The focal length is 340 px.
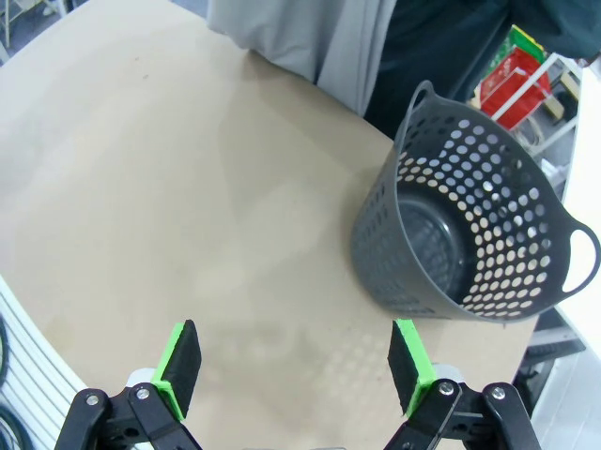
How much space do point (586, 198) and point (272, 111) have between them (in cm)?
80.1

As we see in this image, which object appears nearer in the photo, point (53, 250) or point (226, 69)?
point (53, 250)

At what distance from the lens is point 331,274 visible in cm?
46.3

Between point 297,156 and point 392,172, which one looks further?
point 297,156

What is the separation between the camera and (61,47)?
1.650 feet

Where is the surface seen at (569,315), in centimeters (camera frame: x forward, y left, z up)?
(53.5, -56.0, -16.8)

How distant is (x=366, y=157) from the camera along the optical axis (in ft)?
1.75

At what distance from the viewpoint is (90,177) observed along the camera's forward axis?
0.44m

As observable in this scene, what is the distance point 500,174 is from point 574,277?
413 millimetres

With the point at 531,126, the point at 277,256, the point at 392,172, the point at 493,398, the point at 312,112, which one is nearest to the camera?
the point at 493,398

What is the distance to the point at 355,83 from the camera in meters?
0.47

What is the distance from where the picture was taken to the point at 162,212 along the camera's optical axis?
44.6 cm

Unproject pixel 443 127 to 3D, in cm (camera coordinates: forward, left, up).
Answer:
(36.9, -17.1, 12.7)

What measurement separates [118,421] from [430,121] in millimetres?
391

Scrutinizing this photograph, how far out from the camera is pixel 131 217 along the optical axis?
434mm

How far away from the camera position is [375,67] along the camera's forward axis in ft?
1.42

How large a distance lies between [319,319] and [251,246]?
5.26 inches

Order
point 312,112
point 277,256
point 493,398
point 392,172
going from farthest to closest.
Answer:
point 312,112 > point 277,256 > point 392,172 > point 493,398

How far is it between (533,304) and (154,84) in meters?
0.65

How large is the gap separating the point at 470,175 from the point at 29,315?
650mm

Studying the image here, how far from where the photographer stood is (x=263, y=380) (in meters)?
0.40

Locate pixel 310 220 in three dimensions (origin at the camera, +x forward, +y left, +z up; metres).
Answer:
(0.481, -0.015, 0.020)

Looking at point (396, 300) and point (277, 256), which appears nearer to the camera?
point (396, 300)
